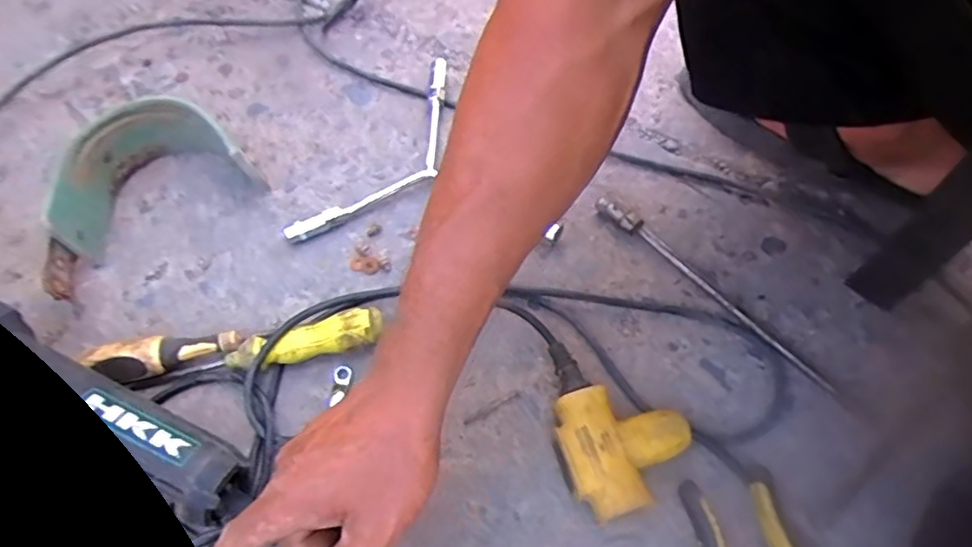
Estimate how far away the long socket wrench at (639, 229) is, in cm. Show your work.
Opposite edges: (597, 200), (831, 385)
Actual size parallel to the image plane: about 23.8 cm
Size in the image = sqrt((831 - 597)^2 + (385 - 200)^2) = 298 px
Focal length: about 620 px
Distance = focal length * actual size / size in the image = 620 * 23.8 / 298 = 49.5 cm
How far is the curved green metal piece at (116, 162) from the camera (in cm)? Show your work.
Opposite edges: (41, 283), (250, 160)
Actual size parallel to the image plane: about 20.3 cm
Size in the image = sqrt((250 - 41)^2 + (283 - 160)^2) = 243 px
Distance = focal length * actual size / size in the image = 620 * 20.3 / 243 = 51.8 cm
